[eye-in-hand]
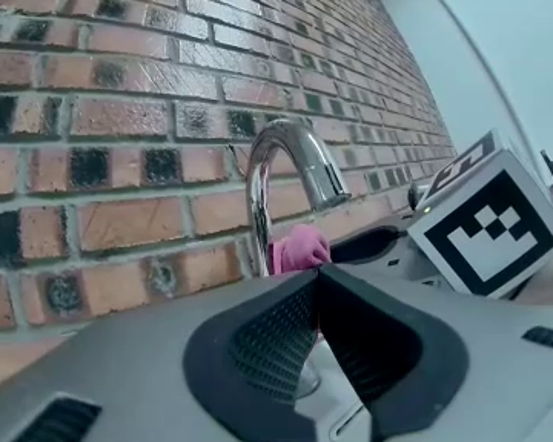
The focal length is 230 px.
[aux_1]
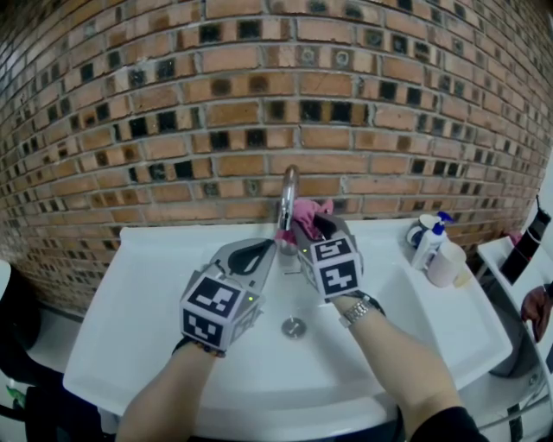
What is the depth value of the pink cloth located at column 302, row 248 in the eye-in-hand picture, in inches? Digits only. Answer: 8.1
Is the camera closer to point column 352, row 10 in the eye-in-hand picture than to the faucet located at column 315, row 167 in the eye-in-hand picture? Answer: No.
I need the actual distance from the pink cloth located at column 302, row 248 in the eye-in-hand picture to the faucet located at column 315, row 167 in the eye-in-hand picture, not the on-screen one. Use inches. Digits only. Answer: 3.9
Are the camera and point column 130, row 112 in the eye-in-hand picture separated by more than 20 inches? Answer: No.
